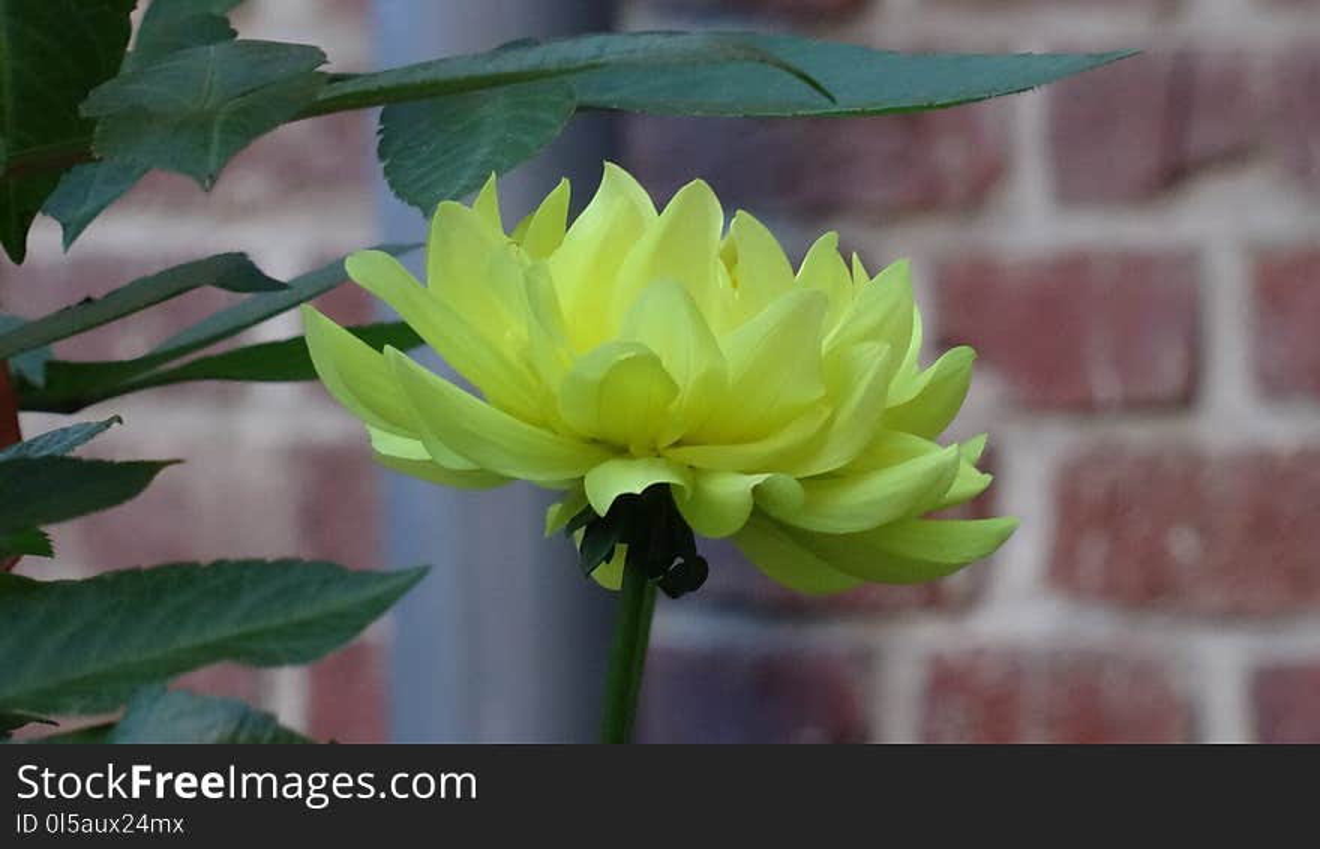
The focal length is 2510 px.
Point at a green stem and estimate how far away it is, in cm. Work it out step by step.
Pixel: (627, 653)
Opposite edges: (615, 741), (641, 558)
Size in the image = √((641 − 615)² + (741 − 558)²) = 185 px
Physical size ≈ 3.0 cm
Distance from the camera = focal length × physical size / size in the image = 2510 × 3.0 / 185 = 40.7 cm
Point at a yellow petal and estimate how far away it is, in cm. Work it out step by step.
Pixel: (909, 548)
Opposite edges: (801, 545), (1011, 533)
Size in the image = √((1011 − 801)² + (545 − 533)²) = 210 px
Physical size ≈ 3.5 cm
Distance from the camera = focal length × physical size / size in the image = 2510 × 3.5 / 210 = 41.8 cm
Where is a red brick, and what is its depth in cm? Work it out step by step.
Pixel: (827, 159)
Opposite edges: (626, 156), (1004, 162)
Size in the image = √((1004 − 626)² + (162 − 156)²) = 378 px
Physical size ≈ 14.5 cm
Distance from the camera = focal length × physical size / size in the image = 2510 × 14.5 / 378 = 96.3 cm
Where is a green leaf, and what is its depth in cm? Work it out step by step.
Pixel: (716, 75)
Opposite edges: (326, 87), (1118, 57)
Size in the image = √((1118 − 326)² + (87 − 57)²) = 793 px
Physical size ≈ 11.9 cm
Distance from the camera = focal length × physical size / size in the image = 2510 × 11.9 / 793 = 37.7 cm
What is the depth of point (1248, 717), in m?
0.95
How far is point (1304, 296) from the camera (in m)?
0.94
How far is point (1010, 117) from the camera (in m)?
0.95
